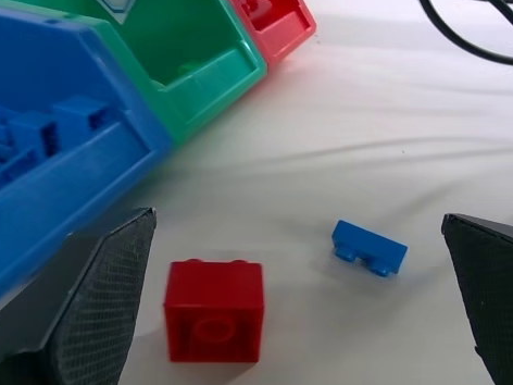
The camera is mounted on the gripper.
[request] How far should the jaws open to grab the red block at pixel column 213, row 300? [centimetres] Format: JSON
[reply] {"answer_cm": 3.0}
